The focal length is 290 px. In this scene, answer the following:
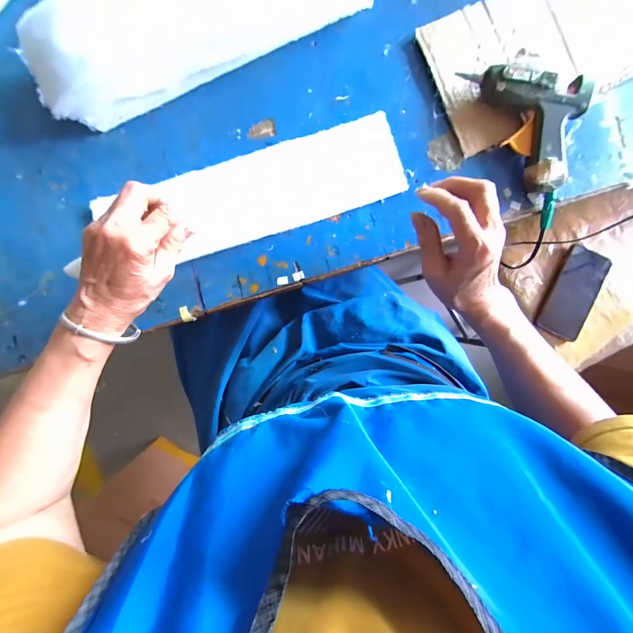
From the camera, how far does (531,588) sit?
4.81 inches

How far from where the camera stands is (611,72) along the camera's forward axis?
32.4 centimetres

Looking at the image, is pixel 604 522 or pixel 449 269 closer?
pixel 604 522

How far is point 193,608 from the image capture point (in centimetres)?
14.6

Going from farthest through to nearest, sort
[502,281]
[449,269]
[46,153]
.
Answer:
1. [502,281]
2. [46,153]
3. [449,269]

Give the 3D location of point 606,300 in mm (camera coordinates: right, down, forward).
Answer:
(532, -29, 539)

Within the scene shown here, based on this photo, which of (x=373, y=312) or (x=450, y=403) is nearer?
(x=450, y=403)

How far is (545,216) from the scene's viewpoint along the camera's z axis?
0.331 metres

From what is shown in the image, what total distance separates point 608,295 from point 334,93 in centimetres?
60.0

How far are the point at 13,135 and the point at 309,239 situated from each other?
13.32 inches

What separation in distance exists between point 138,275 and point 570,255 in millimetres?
692

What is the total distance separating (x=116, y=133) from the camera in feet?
1.058

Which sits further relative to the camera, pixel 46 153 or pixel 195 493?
pixel 46 153

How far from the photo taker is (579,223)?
0.556 metres

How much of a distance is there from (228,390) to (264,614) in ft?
0.874

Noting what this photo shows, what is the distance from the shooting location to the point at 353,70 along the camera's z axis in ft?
1.065

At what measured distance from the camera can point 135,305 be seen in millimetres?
254

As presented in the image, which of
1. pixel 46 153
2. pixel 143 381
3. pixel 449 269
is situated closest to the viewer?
pixel 449 269

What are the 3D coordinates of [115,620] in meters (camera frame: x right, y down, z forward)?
(-0.101, 0.152, 0.147)

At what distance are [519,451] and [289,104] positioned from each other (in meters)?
0.379

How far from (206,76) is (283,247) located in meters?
0.198

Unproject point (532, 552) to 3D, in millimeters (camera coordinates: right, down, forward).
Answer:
(96, 105, 130)

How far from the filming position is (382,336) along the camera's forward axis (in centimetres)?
38.3
